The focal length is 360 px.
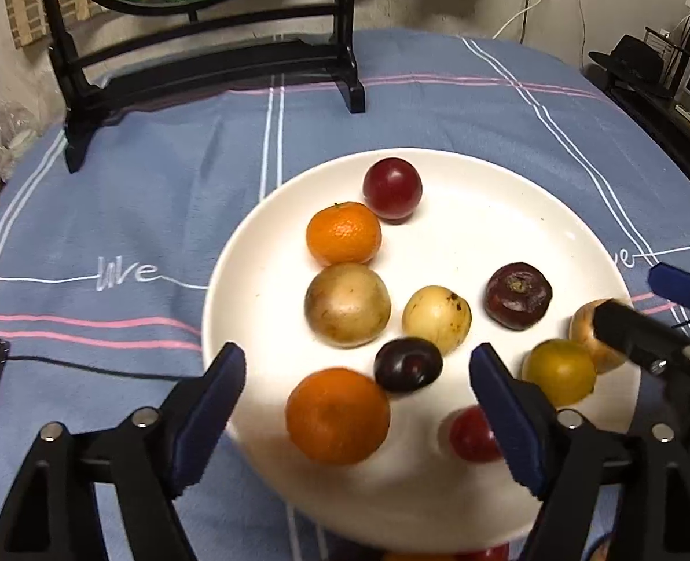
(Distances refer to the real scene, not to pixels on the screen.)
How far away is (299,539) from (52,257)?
11.32 inches

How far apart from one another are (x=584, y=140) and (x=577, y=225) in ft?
0.618

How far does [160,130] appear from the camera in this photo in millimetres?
323

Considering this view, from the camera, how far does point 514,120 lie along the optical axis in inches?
13.04

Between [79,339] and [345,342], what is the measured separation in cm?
18.4

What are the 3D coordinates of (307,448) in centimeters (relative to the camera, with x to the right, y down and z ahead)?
(-1.6, 7.1, 13.8)

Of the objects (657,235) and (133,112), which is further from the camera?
(133,112)

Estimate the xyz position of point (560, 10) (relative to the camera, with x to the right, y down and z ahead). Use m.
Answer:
(0.719, -0.885, 0.764)

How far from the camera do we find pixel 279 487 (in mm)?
128

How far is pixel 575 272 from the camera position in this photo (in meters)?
0.210

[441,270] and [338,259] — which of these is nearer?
[338,259]

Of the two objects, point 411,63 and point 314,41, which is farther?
point 411,63

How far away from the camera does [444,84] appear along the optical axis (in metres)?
0.373

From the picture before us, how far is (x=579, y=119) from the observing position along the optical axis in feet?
1.117

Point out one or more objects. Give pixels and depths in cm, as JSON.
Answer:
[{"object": "dark plum", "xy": [407, 363], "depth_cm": 15.3}]

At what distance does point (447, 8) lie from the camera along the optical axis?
0.801 m

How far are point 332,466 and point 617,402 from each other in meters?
0.158

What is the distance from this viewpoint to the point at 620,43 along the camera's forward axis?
0.706 metres
